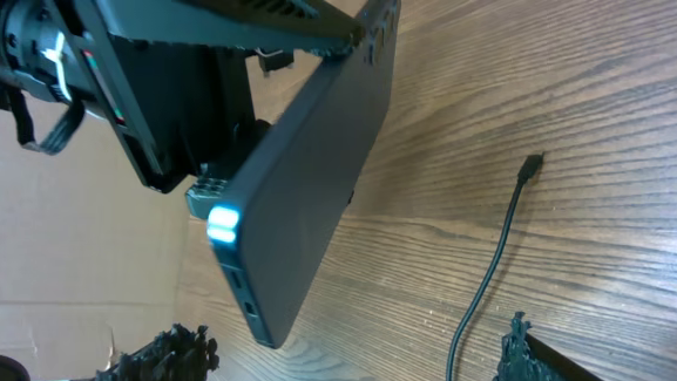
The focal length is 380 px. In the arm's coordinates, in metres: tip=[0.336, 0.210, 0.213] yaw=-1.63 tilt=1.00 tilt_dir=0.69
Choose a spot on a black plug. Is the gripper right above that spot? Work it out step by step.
Black plug: at (532, 163)
Spot straight below the gripper: (608, 320)
Error right in the picture ~ -0.034 m
Error up in the picture ~ 0.112 m
Picture right, in the arm's axes = (cos(yaw), sin(yaw)) = (cos(-1.63), sin(-1.63)) = (-0.059, -0.998)
Picture up, in the arm's axes = (-sin(yaw), cos(yaw)) = (0.998, -0.059)
Move = error right * picture right + error up * picture up = -0.034 * (-0.059, -0.998) + 0.112 * (0.998, -0.059) = (0.114, 0.027) m
Target = tip + move = (0.336, 0.210) + (0.114, 0.027) = (0.450, 0.237) m
Length of the move = sqrt(0.114**2 + 0.027**2) = 0.117 m
Lined up (within 0.02 m)? 0.117 >= 0.02, so no
